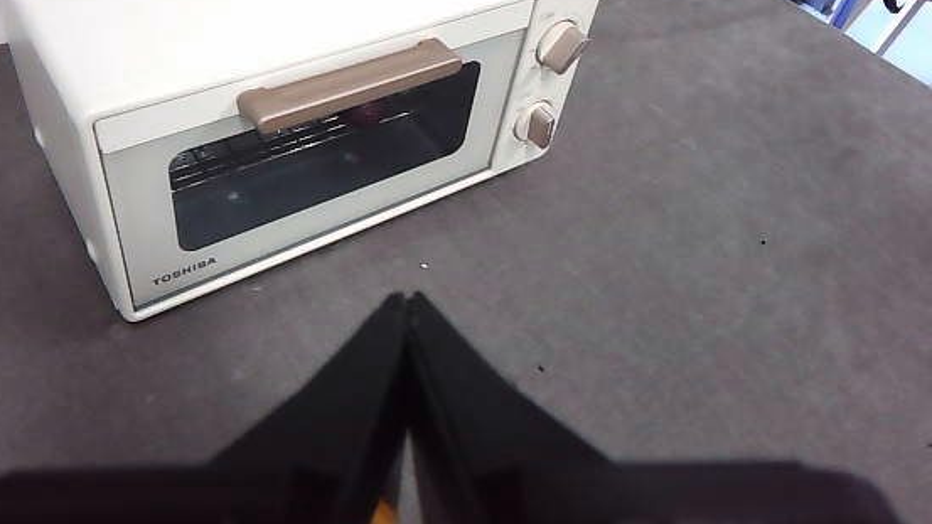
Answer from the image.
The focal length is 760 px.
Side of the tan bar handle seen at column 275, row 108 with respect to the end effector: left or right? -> left
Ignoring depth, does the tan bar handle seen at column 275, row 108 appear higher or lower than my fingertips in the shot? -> higher
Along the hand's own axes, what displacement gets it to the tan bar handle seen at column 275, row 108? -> 7.0 centimeters to the left, 4.4 centimeters down, 28.7 centimeters forward
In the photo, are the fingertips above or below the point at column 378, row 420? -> above
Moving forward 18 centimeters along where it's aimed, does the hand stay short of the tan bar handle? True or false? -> true
